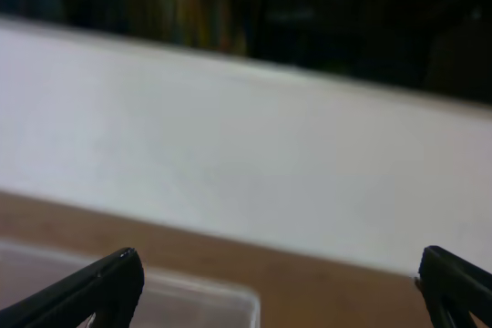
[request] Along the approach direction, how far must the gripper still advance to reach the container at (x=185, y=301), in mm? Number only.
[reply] 163
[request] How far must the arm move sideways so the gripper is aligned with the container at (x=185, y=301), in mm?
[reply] left: 102
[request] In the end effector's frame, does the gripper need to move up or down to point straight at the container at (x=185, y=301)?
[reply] down
